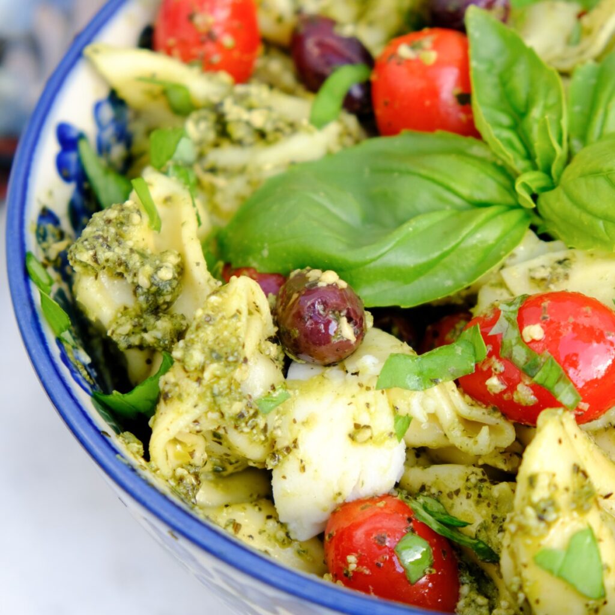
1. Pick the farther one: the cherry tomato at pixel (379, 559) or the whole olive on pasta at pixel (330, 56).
whole olive on pasta
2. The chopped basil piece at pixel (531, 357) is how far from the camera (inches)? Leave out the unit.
8.2
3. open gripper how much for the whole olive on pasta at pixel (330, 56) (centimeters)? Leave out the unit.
1.5
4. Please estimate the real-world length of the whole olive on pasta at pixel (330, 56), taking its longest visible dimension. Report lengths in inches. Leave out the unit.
1.0
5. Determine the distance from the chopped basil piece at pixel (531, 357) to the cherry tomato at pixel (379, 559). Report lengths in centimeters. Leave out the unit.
4.3
